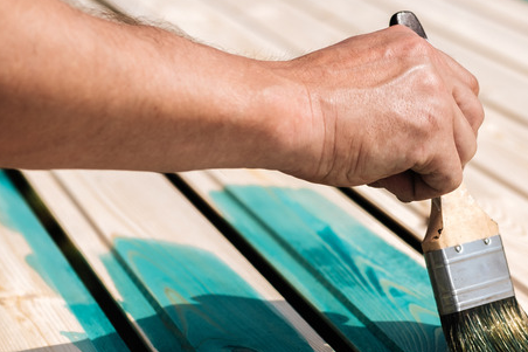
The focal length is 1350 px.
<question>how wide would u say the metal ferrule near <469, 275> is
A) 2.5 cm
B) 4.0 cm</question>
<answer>B</answer>
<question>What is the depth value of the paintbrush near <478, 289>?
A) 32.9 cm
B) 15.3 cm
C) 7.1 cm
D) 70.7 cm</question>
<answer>D</answer>
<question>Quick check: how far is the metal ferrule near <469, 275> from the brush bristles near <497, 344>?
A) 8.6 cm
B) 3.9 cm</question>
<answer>B</answer>
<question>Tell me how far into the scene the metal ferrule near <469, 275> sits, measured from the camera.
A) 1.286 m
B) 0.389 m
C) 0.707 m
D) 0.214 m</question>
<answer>C</answer>
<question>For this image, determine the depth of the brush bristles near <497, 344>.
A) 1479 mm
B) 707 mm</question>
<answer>B</answer>
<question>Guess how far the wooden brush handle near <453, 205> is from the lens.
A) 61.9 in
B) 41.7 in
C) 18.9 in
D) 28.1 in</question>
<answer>D</answer>
